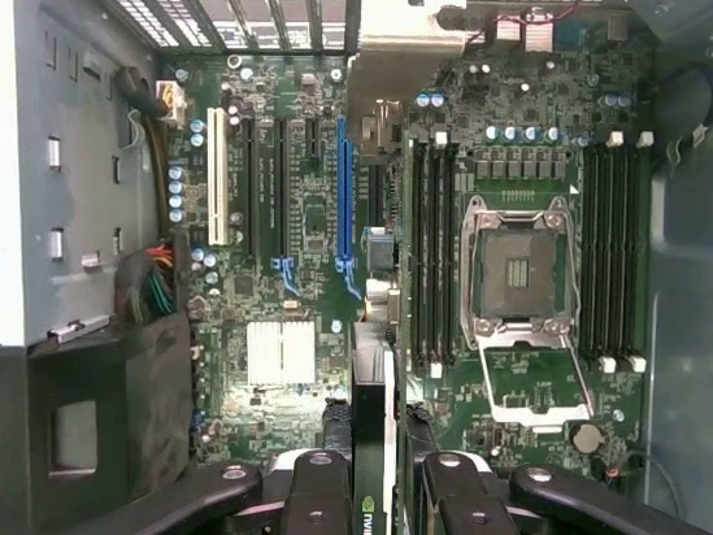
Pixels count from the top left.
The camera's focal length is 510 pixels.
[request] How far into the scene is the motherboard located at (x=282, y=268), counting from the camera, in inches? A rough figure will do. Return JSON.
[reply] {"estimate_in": 13}
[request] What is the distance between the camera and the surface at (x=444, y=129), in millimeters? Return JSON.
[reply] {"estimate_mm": 334}
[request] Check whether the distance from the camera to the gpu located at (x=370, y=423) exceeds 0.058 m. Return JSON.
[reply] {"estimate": true}
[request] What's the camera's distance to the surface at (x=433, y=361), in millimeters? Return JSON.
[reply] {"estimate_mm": 334}
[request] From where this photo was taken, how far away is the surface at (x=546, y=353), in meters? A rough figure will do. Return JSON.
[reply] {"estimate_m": 0.35}
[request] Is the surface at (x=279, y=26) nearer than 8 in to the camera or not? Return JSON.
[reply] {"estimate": false}
